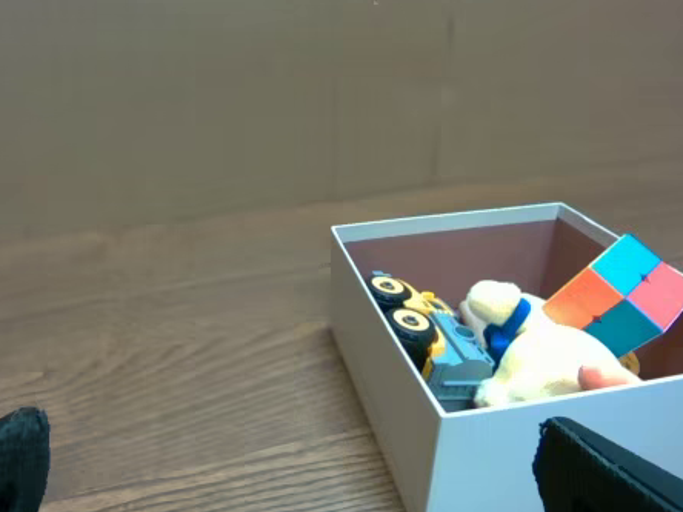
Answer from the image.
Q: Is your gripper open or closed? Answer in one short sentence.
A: My gripper is open.
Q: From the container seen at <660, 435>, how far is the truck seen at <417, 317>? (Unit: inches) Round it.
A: Roughly 5 inches.
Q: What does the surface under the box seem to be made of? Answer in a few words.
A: Wood or wood-look material
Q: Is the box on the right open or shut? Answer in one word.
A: Open
